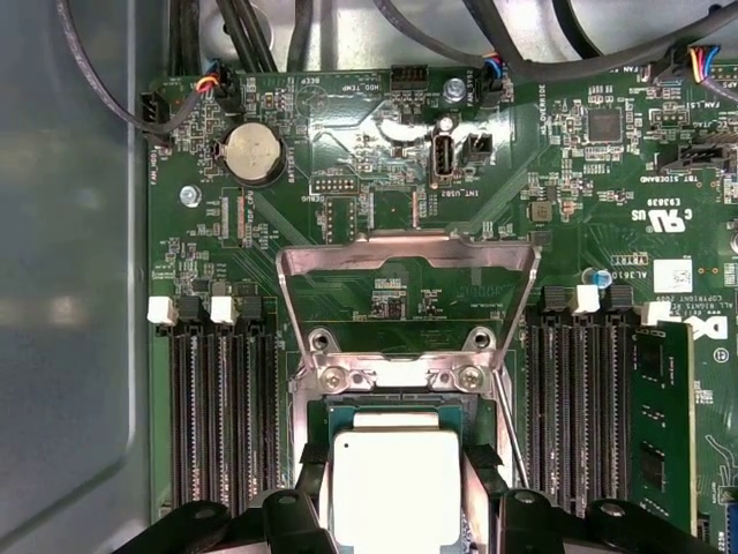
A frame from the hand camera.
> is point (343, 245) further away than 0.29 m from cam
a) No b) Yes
a) No
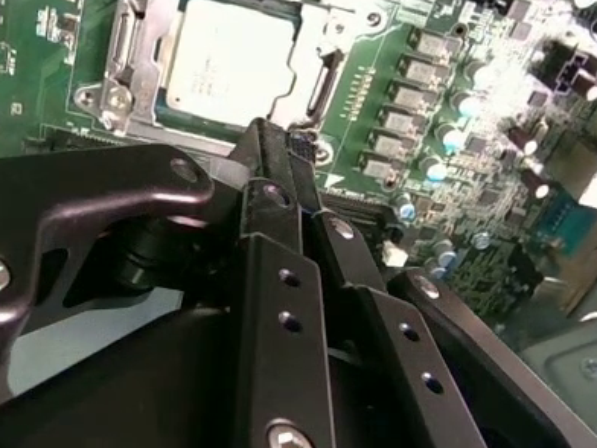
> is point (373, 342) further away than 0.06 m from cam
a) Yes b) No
a) Yes
